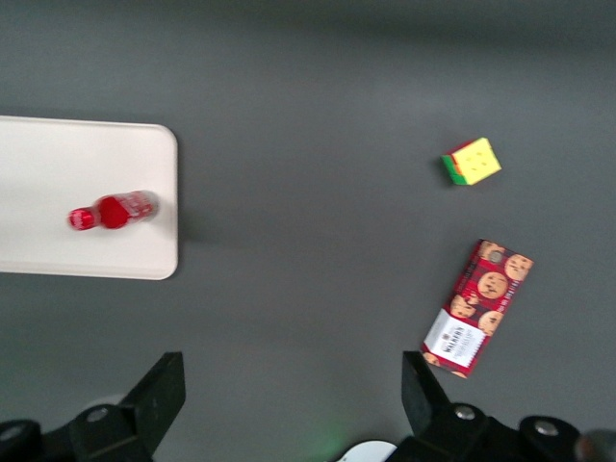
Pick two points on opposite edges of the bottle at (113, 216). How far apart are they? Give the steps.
Physical size ~ 4.8 cm
Edge pixels: (110, 196), (115, 228)
Size in the image = sqrt((115 - 110)**2 + (228 - 196)**2) = 32 px
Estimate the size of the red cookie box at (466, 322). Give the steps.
Physical size ~ 23.5 cm
Edge pixels: (443, 366), (507, 249)
Size in the image = sqrt((507 - 443)**2 + (366 - 249)**2) = 133 px
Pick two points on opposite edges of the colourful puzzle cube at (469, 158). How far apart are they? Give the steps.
Physical size ~ 6.0 cm
Edge pixels: (463, 146), (480, 179)
Size in the image = sqrt((480 - 463)**2 + (179 - 146)**2) = 37 px
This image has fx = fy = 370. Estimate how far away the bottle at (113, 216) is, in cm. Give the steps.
Depth = focal length * physical size / size in the image = 370 * 4.8 / 32 = 55.5 cm
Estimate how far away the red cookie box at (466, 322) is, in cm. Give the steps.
Depth = focal length * physical size / size in the image = 370 * 23.5 / 133 = 65.4 cm
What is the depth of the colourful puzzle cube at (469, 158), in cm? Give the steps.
Depth = focal length * physical size / size in the image = 370 * 6.0 / 37 = 60.0 cm
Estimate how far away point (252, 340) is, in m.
0.686
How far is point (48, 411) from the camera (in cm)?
70.4
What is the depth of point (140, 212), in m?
0.561
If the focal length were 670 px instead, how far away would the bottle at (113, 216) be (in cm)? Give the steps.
Depth = focal length * physical size / size in the image = 670 * 4.8 / 32 = 100.5 cm
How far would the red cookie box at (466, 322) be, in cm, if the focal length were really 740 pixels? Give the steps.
Depth = focal length * physical size / size in the image = 740 * 23.5 / 133 = 130.8 cm
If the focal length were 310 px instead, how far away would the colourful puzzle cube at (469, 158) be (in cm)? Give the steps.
Depth = focal length * physical size / size in the image = 310 * 6.0 / 37 = 50.3 cm
